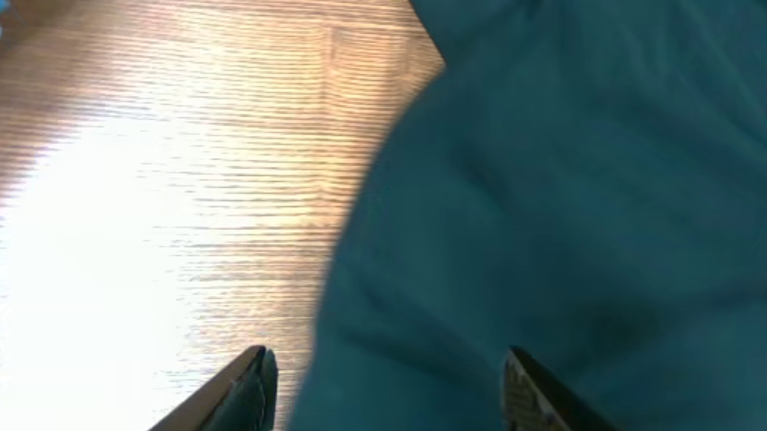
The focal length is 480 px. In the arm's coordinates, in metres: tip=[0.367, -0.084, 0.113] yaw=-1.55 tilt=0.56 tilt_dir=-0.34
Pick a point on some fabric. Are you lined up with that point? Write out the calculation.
Fabric: pixel (604, 221)
Where the gripper would land: (328, 290)
Offset right in the image ≈ 0.129 m
Offset up in the image ≈ 0.033 m
Image right, in the arm's axes = (cos(yaw), sin(yaw)) = (cos(-1.55), sin(-1.55)) = (0.021, -1.000)
Image up, in the arm's axes = (-sin(yaw), cos(yaw)) = (1.000, 0.021)
Move = offset right * image right + offset up * image up = 0.129 * (0.021, -1.000) + 0.033 * (1.000, 0.021) = (0.036, -0.128) m
New position = tip + move = (0.367, -0.084) + (0.036, -0.128) = (0.403, -0.212) m
Length of the move = sqrt(0.036^2 + (-0.128)^2) = 0.133 m
Lined up (within 0.02 m)? 0.133 >= 0.02, so no
